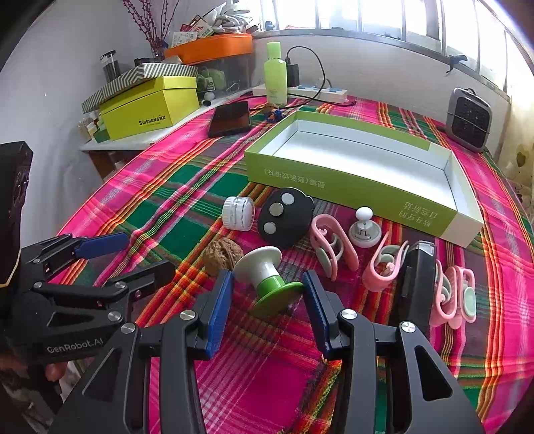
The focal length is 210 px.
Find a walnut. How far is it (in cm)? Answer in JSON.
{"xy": [222, 255], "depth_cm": 12.9}
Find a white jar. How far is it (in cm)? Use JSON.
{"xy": [238, 213], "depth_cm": 15.5}
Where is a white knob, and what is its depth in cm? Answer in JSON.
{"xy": [364, 229], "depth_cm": 13.6}
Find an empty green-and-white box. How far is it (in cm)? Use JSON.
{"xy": [353, 160], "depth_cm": 22.6}
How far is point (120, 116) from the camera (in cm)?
39.9
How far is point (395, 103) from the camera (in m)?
0.47
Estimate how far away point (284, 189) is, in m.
0.16
